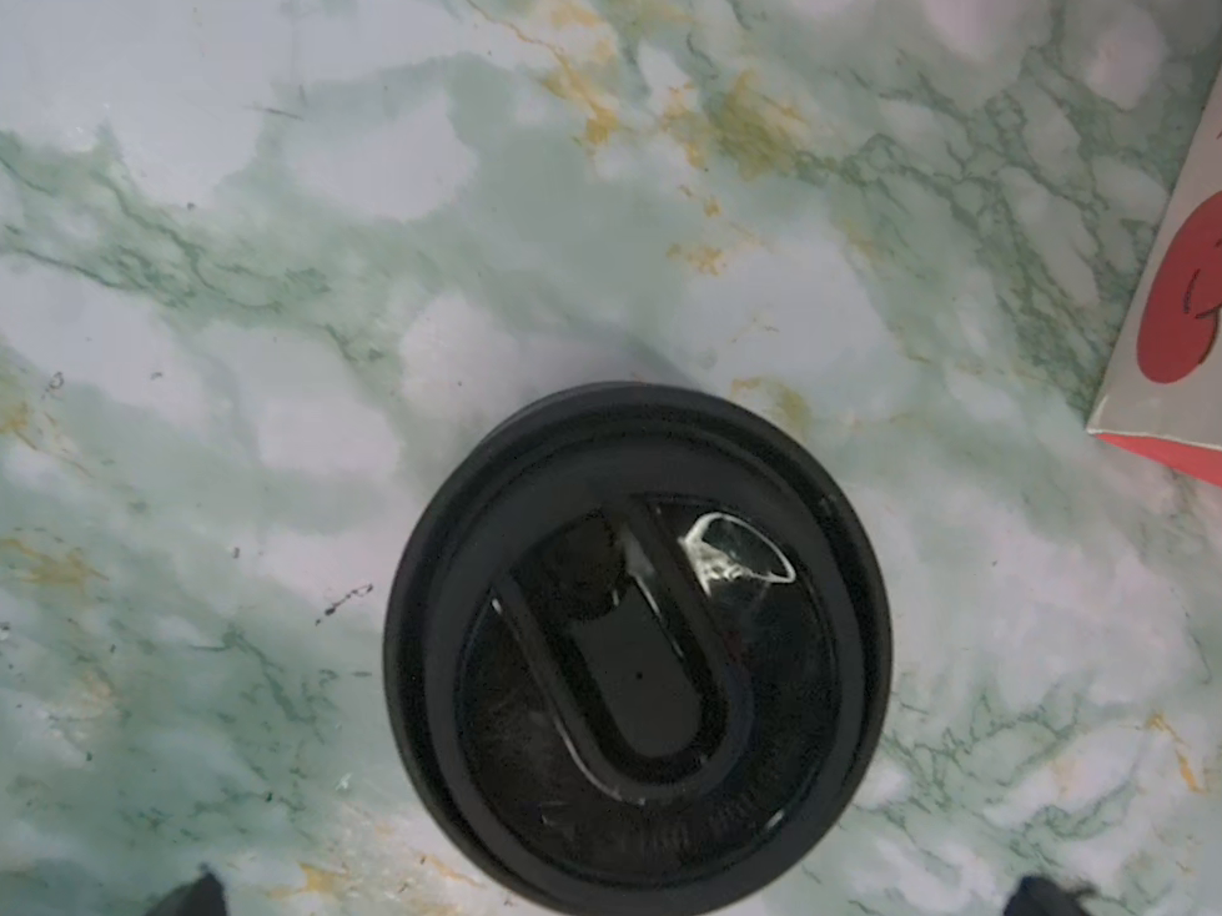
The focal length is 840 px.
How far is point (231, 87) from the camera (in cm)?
17.6
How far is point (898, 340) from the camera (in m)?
0.20
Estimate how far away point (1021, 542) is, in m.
0.21
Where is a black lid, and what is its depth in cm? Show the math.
Pixel: (637, 624)
Endpoints: (463, 849), (812, 459)
Size in pixels = √((812 − 463)² + (849 − 459)²) = 523 px
Physical size ≈ 8.7 cm
Depth = focal length × physical size / size in pixels = 840 × 8.7 / 523 = 14.0 cm
